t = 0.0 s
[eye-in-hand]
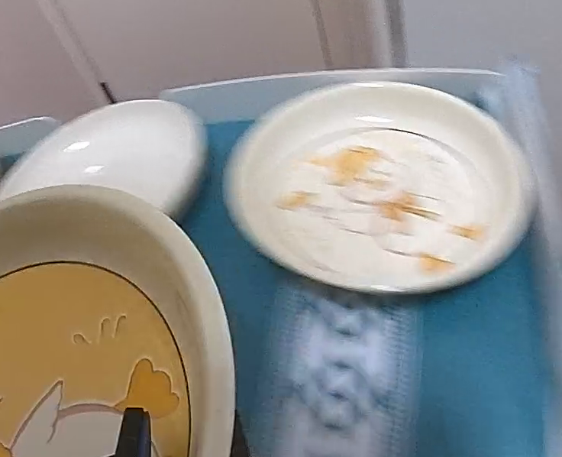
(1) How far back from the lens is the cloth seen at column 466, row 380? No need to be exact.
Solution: ~192 millimetres
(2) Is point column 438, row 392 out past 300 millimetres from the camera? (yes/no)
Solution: no
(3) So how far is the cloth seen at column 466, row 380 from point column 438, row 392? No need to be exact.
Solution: ~14 millimetres
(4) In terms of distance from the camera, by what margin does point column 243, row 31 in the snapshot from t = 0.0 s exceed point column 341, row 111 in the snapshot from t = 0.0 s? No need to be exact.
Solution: ~857 millimetres
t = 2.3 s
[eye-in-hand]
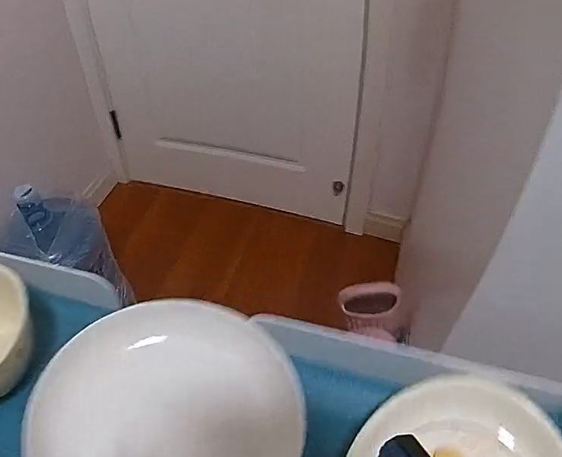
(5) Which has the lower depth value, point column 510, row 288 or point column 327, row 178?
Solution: point column 510, row 288
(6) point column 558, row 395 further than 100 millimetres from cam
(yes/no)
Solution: yes
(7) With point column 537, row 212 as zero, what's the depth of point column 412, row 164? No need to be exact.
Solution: ~807 millimetres
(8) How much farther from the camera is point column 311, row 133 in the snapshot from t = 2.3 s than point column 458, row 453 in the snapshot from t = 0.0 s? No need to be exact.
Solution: 989 millimetres
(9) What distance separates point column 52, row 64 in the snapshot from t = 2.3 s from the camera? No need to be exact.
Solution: ~1018 millimetres
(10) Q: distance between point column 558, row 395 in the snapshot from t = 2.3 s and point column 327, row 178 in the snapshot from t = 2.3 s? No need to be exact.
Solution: ~1012 millimetres
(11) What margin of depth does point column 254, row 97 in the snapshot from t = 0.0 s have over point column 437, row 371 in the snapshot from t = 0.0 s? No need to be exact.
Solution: ~136 millimetres
